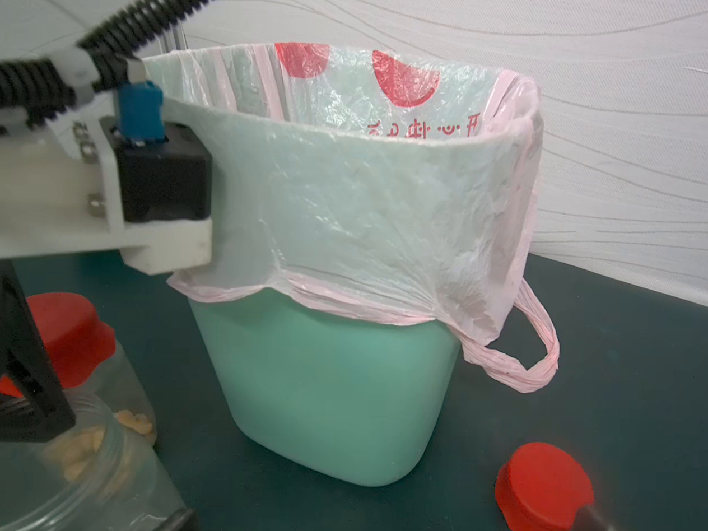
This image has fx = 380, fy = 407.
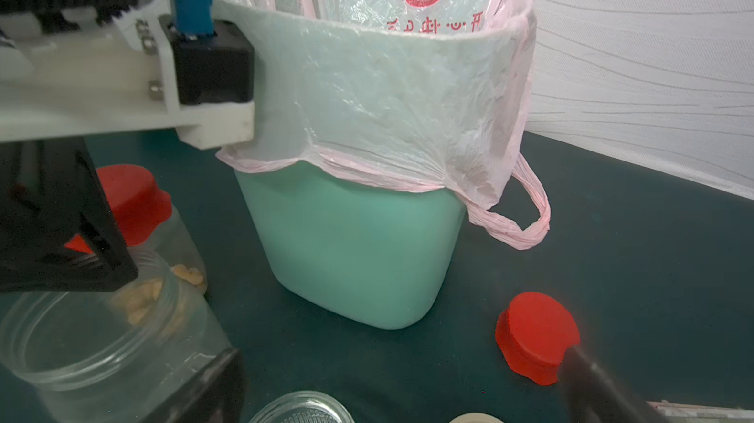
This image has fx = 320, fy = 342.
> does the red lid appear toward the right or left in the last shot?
left
